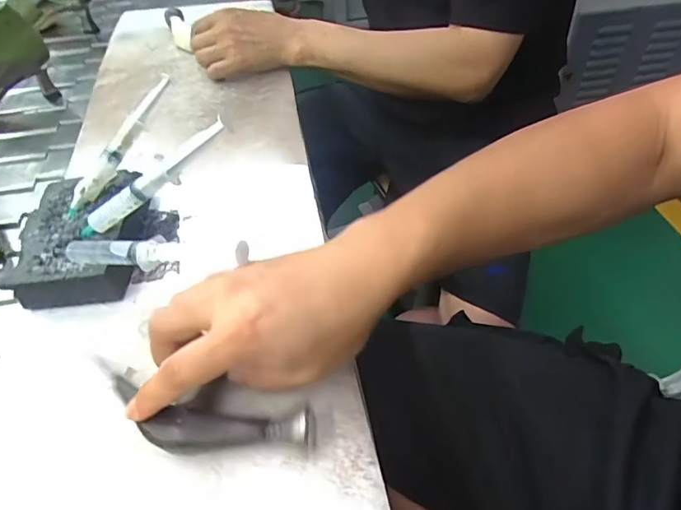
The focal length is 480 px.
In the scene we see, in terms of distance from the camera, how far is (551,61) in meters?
0.756

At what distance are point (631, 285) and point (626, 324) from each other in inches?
4.49

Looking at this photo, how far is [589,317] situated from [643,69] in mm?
704

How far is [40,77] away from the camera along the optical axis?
71.9 centimetres

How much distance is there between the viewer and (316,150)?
0.884 m

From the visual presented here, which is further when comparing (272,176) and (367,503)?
(272,176)

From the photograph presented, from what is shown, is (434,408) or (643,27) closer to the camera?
(434,408)

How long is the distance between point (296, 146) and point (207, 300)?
272 mm

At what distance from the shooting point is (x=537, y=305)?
4.441ft

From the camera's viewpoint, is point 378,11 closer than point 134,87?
No

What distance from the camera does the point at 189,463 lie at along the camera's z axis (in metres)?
0.296

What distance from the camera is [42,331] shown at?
1.266ft

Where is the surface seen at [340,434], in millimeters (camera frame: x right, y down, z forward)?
(0, 114, 303)

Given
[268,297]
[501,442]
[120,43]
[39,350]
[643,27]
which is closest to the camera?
[268,297]

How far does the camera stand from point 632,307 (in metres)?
1.315

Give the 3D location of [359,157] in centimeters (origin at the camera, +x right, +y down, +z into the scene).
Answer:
(3.7, -18.7, 91.3)

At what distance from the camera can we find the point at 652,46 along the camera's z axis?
1263 millimetres

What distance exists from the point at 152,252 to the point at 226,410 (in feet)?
0.392

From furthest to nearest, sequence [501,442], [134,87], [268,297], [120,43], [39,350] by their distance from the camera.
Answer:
[120,43], [134,87], [501,442], [39,350], [268,297]

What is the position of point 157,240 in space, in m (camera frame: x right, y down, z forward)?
(-0.131, -0.010, 0.344)

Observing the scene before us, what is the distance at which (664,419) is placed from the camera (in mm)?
407

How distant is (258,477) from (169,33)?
2.210 ft

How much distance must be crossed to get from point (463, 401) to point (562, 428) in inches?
3.76
